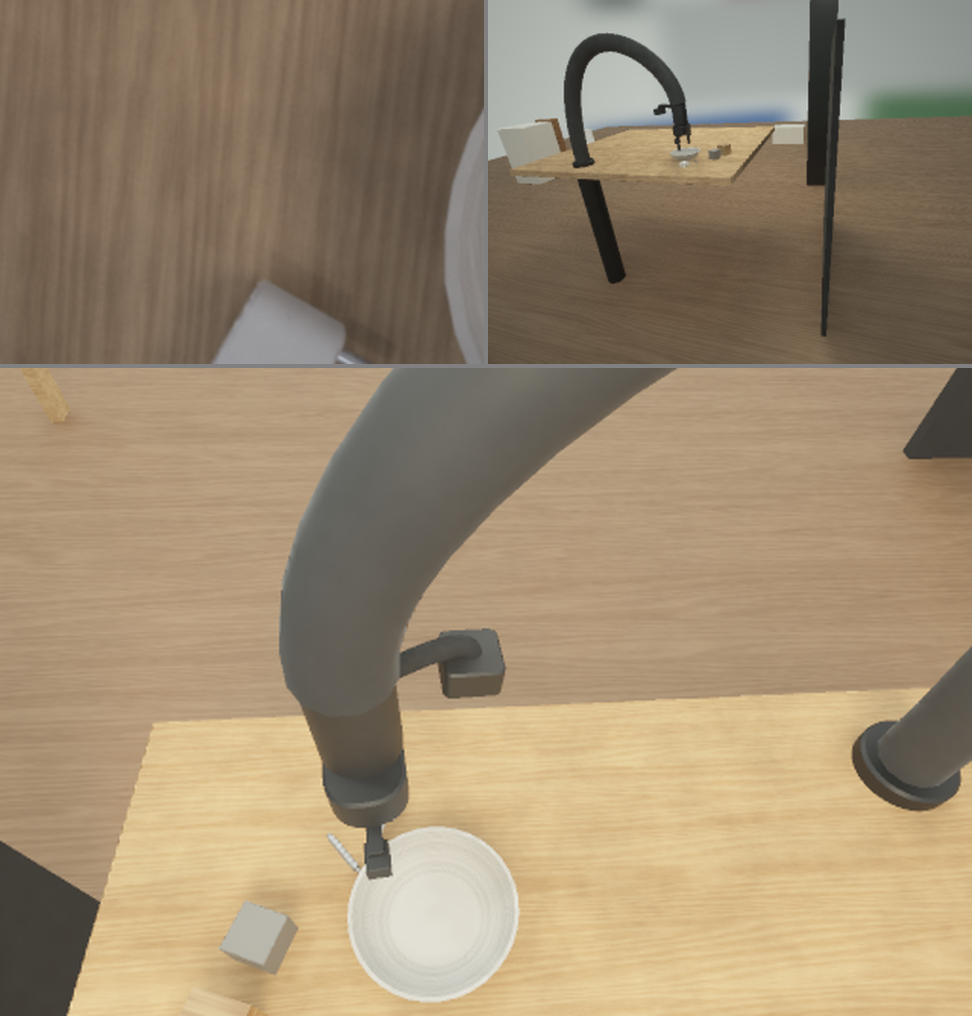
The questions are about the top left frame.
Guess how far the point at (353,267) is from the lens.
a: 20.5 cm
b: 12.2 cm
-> a: 20.5 cm
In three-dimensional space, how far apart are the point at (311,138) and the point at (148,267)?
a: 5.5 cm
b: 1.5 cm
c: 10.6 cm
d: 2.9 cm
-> a: 5.5 cm
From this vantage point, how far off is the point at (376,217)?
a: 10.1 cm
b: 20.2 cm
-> b: 20.2 cm
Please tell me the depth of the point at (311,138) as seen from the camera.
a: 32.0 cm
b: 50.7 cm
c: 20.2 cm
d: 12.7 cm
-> c: 20.2 cm
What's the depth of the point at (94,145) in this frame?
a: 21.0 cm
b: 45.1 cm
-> a: 21.0 cm
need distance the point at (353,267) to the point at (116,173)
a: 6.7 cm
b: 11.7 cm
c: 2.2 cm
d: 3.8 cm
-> a: 6.7 cm
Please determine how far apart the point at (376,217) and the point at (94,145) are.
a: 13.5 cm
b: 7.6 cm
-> b: 7.6 cm
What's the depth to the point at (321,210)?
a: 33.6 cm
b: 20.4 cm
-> b: 20.4 cm
